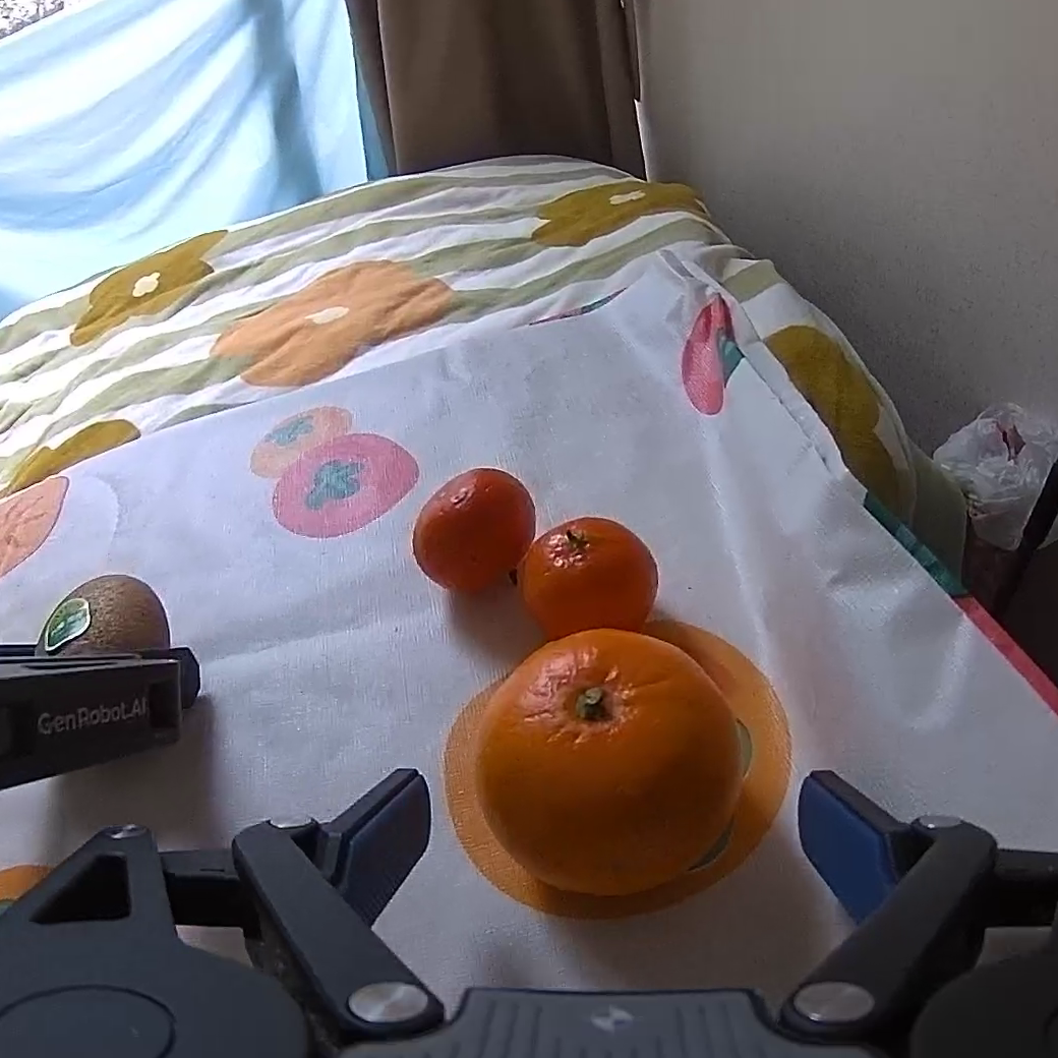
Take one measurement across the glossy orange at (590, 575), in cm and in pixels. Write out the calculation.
Physical size ≈ 3.7 cm
Opposite edges: (520, 583), (656, 568)
Size in pixels = sqrt((656 - 520)^2 + (583 - 568)^2) = 137 px
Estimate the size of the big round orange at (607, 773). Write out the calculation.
Physical size ≈ 4.8 cm
Opposite edges: (594, 895), (624, 631)
Size in pixels = sqrt((624 - 594)^2 + (895 - 631)^2) = 266 px
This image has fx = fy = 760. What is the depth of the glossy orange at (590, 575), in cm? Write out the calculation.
Distance = focal length * physical size / size in pixels = 760 * 3.7 / 137 = 20.5 cm
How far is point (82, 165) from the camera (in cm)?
106.7
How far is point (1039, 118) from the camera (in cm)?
49.8
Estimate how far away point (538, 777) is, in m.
0.13
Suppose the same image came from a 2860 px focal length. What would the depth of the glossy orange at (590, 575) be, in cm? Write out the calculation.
Distance = focal length * physical size / size in pixels = 2860 * 3.7 / 137 = 77.2 cm
